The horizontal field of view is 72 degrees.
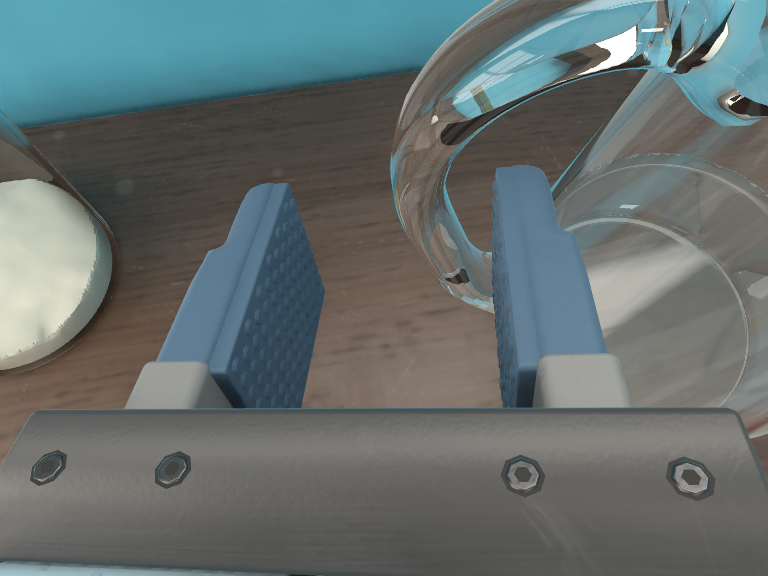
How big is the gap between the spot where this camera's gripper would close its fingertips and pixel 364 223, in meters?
0.155

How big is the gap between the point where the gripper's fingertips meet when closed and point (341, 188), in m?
0.169

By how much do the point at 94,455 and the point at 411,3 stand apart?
11.10 inches

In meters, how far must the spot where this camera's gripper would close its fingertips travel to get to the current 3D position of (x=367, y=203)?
0.162

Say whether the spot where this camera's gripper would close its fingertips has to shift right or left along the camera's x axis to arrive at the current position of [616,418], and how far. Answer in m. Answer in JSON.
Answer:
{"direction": "right", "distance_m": 0.024}

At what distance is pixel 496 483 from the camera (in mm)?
60

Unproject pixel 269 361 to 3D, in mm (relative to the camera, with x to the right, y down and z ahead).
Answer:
(-23, 14, 104)

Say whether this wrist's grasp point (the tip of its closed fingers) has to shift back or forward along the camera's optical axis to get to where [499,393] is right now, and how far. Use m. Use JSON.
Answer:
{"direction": "forward", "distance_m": 0.119}

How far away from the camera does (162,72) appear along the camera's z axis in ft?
0.958

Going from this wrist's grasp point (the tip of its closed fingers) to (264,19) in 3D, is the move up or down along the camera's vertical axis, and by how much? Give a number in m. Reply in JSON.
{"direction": "up", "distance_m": 0.127}

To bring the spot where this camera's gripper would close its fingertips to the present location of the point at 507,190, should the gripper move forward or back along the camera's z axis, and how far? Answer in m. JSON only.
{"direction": "back", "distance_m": 0.024}

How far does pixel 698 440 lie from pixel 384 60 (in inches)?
11.87

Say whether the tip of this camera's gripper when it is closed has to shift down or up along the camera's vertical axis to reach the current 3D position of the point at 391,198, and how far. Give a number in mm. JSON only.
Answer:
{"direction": "up", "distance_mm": 37}

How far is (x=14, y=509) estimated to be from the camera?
0.218 feet

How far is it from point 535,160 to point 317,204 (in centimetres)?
12.7

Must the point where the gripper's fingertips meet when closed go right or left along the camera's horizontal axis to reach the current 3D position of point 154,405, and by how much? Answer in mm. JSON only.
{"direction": "left", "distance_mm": 39}

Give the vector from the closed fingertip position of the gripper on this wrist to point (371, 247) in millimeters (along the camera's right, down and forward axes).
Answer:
(-10, -9, 148)

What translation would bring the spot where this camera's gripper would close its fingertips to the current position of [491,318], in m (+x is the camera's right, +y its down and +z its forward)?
(0.050, 0.028, 0.134)

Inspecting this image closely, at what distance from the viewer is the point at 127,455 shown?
6.9 centimetres

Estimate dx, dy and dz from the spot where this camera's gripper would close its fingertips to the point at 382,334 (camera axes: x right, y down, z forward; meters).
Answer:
(-0.005, 0.036, 0.129)
